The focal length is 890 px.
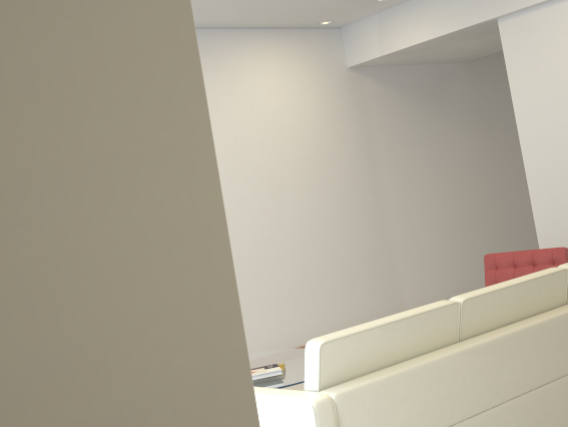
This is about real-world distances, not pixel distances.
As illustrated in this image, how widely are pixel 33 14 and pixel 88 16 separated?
67 mm

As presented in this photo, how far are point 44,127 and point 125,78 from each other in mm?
120

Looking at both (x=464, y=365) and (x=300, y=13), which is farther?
(x=300, y=13)

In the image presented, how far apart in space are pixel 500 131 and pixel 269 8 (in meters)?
4.05

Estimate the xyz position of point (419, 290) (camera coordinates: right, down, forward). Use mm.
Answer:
(1453, 817, 9559)

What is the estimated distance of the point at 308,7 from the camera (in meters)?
8.04

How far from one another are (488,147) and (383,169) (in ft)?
5.91

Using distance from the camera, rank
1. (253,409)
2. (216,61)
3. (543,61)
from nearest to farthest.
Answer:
(253,409), (543,61), (216,61)

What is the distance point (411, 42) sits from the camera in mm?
8509

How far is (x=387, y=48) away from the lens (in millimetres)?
8770

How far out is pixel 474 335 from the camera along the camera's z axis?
149 inches

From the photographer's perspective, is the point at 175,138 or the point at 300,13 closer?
the point at 175,138

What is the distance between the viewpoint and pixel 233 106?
8.31m

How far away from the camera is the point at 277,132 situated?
8.60 metres

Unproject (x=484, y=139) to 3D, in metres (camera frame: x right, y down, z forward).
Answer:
(2.39, -0.88, 10.49)

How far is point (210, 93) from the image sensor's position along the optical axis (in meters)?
8.16

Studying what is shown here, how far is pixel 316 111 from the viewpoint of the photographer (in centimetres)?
893

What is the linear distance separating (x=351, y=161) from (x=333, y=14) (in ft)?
5.07

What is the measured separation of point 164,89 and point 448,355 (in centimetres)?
268

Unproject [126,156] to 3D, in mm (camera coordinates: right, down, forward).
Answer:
(-183, -67, 1039)

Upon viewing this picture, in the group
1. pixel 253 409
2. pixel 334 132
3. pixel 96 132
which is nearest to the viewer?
pixel 96 132

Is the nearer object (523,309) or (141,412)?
(141,412)

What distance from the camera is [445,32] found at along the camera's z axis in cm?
816
